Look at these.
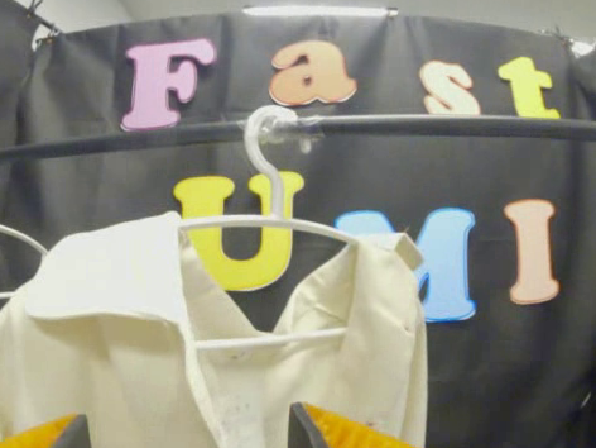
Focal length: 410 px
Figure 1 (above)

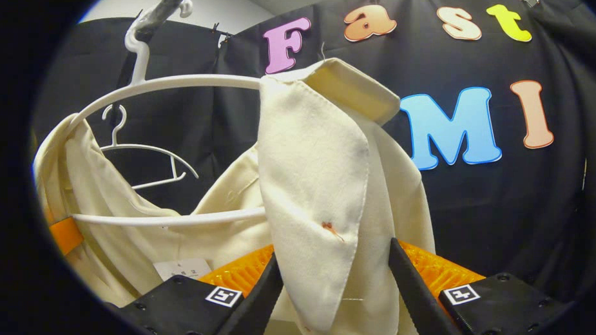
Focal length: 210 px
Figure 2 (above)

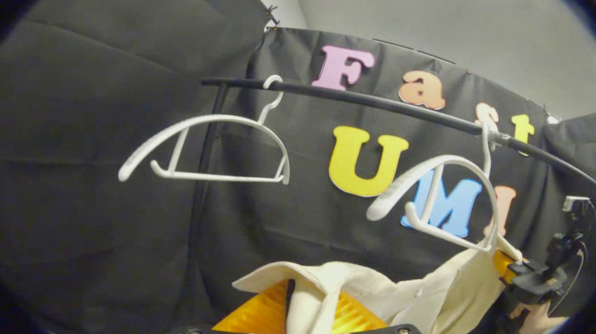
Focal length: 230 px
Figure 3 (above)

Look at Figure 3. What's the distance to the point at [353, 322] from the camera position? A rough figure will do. Approximately 3 inches
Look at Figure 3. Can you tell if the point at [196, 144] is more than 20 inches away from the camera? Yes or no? Yes
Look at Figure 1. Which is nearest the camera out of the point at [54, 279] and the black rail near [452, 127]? The point at [54, 279]
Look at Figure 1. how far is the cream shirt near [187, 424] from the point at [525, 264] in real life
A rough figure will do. Approximately 33 inches
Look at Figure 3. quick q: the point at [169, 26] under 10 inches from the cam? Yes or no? No
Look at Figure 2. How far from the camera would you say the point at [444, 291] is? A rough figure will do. Approximately 2 inches
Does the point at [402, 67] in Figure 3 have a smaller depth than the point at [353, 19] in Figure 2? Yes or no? No
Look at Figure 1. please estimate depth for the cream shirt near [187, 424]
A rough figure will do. Approximately 7 inches
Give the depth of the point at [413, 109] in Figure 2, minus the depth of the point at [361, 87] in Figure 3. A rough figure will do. -14 inches
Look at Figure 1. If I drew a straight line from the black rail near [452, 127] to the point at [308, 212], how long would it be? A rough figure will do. Approximately 24 inches
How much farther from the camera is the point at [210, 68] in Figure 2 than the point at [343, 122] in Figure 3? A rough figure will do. 7 inches
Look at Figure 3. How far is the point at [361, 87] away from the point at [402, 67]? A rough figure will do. Approximately 9 inches
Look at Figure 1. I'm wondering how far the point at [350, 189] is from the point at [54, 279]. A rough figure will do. Approximately 30 inches
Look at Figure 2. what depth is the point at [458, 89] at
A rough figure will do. Approximately 19 inches
